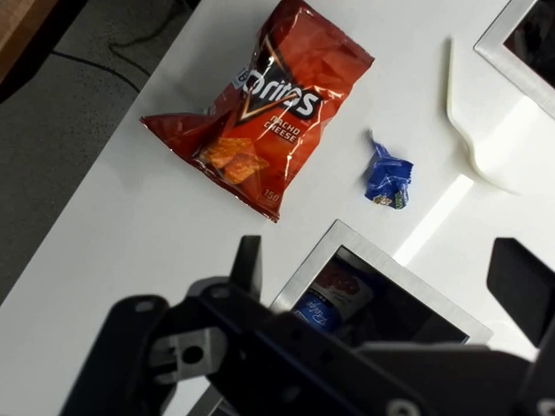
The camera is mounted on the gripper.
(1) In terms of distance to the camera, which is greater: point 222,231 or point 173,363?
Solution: Point 222,231 is deeper.
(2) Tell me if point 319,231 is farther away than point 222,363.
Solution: yes
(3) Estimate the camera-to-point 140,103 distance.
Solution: The depth is 370mm.
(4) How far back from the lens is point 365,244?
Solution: It's 384mm away.
